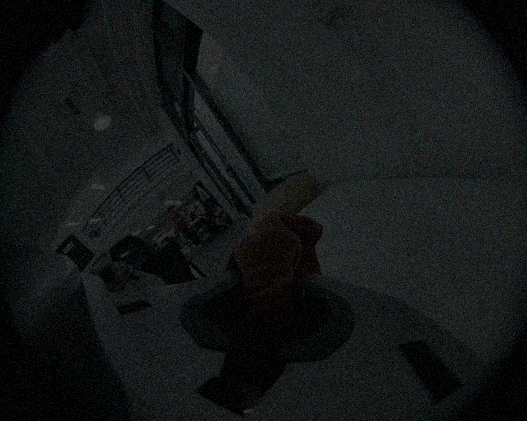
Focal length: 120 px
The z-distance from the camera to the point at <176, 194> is 13 ft.
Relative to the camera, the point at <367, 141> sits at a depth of 1 ft.
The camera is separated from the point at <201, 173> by 11 ft.
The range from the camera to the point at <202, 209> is 11 ft.
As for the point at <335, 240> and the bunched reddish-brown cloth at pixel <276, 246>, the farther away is the point at <335, 240>.
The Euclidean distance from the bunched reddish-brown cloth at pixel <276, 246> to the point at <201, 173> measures 13 ft.
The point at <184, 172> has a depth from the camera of 13 ft.
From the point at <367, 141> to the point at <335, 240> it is 1 ft.
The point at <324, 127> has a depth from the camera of 1 ft.
